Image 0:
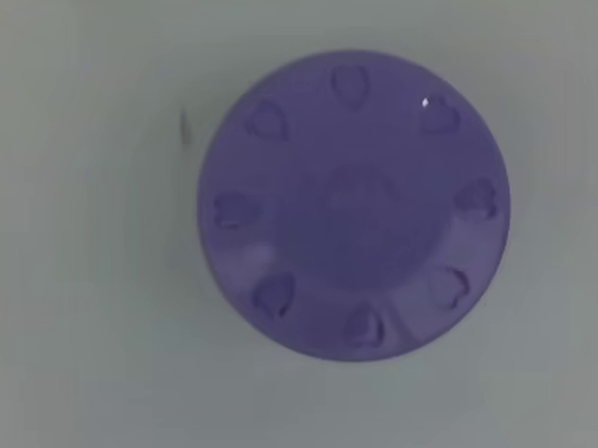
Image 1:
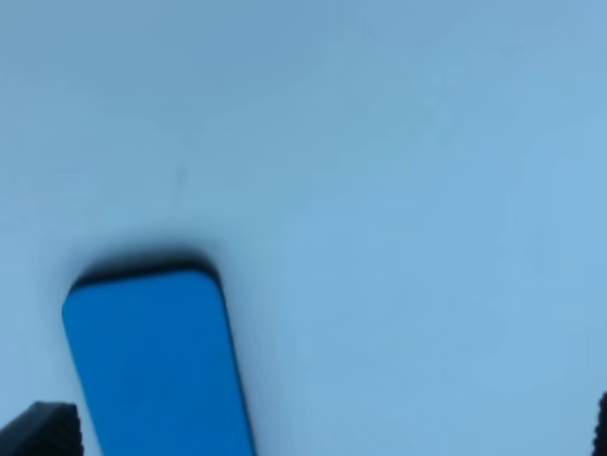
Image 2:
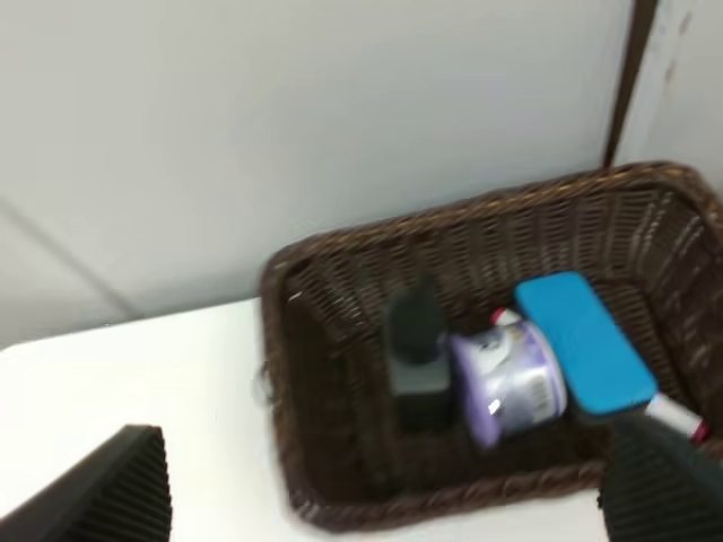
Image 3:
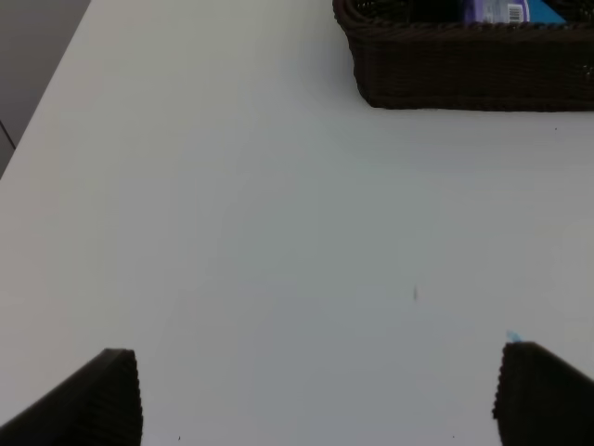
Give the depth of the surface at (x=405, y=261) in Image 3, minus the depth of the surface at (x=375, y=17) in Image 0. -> 0.14 metres
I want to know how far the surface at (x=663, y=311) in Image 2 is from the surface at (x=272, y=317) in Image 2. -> Approx. 0.28 metres
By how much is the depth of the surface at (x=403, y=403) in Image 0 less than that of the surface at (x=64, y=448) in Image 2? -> 0.24 metres
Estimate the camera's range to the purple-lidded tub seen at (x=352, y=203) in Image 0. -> Approx. 0.22 metres
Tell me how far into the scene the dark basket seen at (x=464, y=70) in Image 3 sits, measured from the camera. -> Approx. 0.48 metres
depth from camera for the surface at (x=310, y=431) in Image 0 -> Approx. 0.27 metres
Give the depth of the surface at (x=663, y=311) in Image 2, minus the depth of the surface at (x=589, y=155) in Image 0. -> 0.20 metres
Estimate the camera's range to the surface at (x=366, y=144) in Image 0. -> Approx. 0.23 metres
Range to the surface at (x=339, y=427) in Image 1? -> Approx. 0.28 metres
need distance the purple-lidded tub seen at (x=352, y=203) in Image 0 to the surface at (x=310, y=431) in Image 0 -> Approx. 0.08 metres
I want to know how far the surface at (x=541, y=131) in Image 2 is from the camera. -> Approx. 0.50 metres
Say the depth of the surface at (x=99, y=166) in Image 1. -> Approx. 0.24 metres
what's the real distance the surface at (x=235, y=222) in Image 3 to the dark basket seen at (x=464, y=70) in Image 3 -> Approx. 0.23 metres
